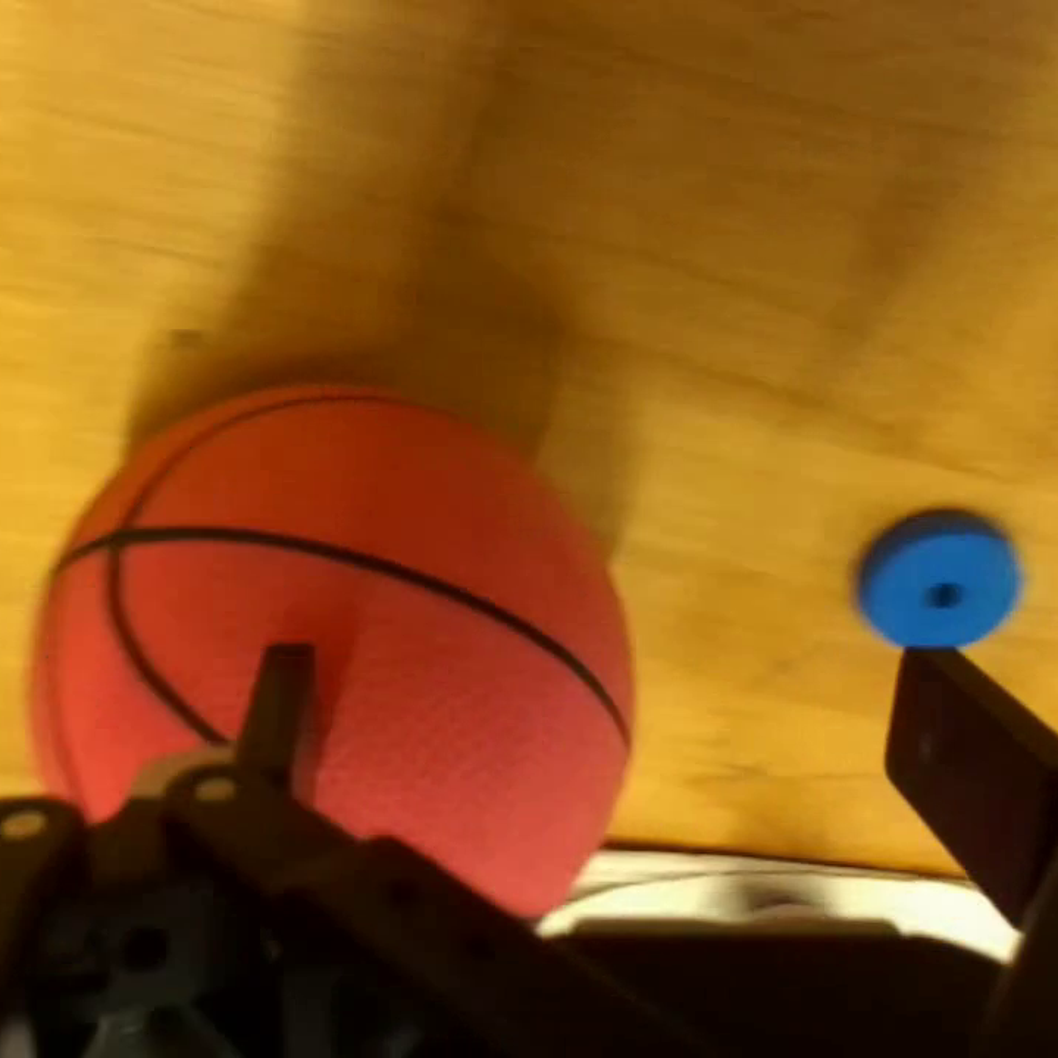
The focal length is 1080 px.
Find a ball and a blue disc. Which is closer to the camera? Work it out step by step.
Ball: at (319, 519), depth ~ 18.0 cm
Blue disc: at (939, 570), depth ~ 26.1 cm
Comparison: 18.0 < 26.1
Closer to the camera: ball
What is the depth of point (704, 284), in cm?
23.2
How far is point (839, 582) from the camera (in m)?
0.275
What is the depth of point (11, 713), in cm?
31.4
